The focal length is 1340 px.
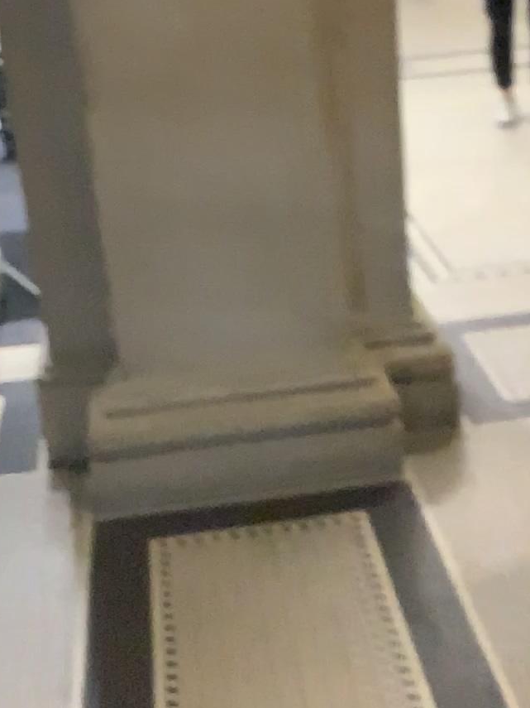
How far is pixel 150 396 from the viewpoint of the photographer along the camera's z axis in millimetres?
3031

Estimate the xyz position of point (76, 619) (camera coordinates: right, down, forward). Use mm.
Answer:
(-371, 525, 2667)

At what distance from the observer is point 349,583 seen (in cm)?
271

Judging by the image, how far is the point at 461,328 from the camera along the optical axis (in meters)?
3.94

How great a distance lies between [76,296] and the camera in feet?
10.3

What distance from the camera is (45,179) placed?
307cm

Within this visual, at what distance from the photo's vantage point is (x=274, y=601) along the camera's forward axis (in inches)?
105

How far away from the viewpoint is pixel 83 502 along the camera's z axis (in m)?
3.07

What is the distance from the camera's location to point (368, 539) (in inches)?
113

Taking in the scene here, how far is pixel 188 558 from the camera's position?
9.37ft

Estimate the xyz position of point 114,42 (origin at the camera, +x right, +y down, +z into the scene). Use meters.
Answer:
(-0.31, -0.64, 2.75)
